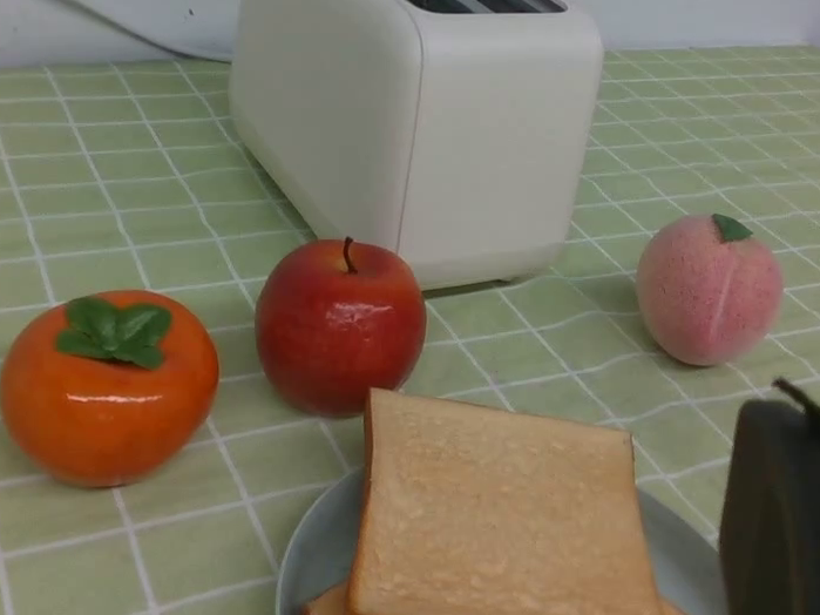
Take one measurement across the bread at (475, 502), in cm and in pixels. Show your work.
Actual size ≈ 10.9 cm
Opposite edges: (365, 502), (637, 502)
Apparent size = 637 - 365 = 272 px
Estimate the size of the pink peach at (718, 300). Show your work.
Actual size ≈ 7.5 cm
Opposite edges: (654, 236), (758, 341)
Apparent size = sqrt((758 - 654)^2 + (341 - 236)^2) = 148 px
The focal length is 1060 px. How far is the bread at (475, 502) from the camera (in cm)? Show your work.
Distance from the camera = focal length * actual size / apparent size = 1060 * 10.9 / 272 = 42.5 cm
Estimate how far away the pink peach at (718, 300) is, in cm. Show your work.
Distance from the camera = focal length * actual size / apparent size = 1060 * 7.5 / 148 = 53.7 cm
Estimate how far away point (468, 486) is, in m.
0.41
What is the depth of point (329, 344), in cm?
44.8
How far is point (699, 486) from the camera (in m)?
0.49
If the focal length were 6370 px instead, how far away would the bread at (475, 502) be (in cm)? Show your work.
Distance from the camera = focal length * actual size / apparent size = 6370 * 10.9 / 272 = 255.3 cm
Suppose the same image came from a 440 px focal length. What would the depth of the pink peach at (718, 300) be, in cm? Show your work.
Distance from the camera = focal length * actual size / apparent size = 440 * 7.5 / 148 = 22.3 cm
